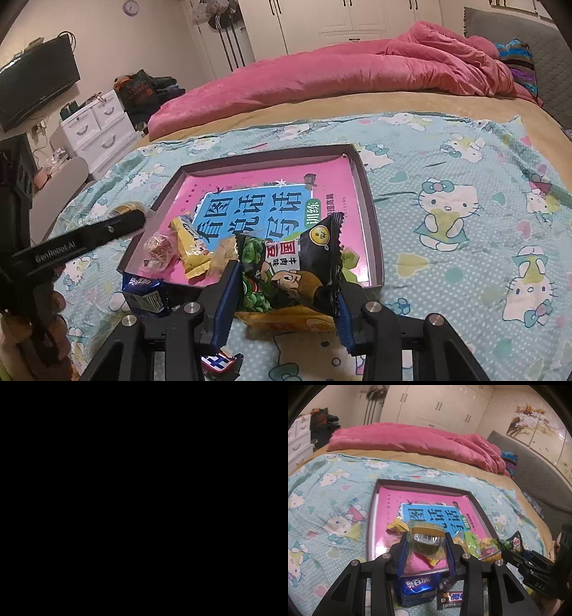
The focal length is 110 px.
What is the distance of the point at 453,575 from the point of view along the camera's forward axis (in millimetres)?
67

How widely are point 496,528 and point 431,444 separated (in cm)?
54.3

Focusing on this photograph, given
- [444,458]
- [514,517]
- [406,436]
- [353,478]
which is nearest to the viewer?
[353,478]

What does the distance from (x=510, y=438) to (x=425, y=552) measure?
2.393 meters

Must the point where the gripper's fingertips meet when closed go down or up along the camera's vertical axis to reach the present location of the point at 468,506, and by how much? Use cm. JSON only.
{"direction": "up", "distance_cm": 3.6}

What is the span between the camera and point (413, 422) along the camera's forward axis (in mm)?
1907

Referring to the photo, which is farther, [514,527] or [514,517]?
[514,517]

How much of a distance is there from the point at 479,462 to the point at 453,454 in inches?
11.04

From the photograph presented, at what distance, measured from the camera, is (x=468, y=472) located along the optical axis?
22.98 inches

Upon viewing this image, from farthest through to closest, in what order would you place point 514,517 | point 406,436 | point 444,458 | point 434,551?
point 444,458 → point 406,436 → point 514,517 → point 434,551

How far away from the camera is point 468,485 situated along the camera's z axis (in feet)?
1.453

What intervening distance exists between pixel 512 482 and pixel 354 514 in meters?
1.546

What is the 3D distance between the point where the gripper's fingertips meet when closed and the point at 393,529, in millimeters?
87

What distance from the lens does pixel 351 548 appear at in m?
0.148

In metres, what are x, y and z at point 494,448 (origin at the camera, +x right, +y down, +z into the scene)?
(0.986, -0.850, 1.224)

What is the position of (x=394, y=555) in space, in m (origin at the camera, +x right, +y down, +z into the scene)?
(-0.027, 0.039, 0.079)

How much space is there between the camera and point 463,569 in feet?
0.219

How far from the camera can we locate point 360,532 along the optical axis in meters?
0.176

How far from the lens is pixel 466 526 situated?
277 millimetres

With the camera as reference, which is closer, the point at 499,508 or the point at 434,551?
the point at 434,551

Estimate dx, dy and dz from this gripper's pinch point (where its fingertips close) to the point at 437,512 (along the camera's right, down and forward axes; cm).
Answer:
(2.6, -2.0, 14.8)

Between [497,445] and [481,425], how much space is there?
1134mm

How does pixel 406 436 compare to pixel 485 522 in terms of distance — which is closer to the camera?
pixel 485 522

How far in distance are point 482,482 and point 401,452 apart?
0.462 meters

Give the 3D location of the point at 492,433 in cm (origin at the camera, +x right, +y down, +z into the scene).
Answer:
(131.0, -147.8, 155.7)

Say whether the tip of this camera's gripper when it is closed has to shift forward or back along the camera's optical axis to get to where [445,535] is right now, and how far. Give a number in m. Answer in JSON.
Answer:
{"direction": "back", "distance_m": 0.024}

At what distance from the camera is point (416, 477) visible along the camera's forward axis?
1.222ft
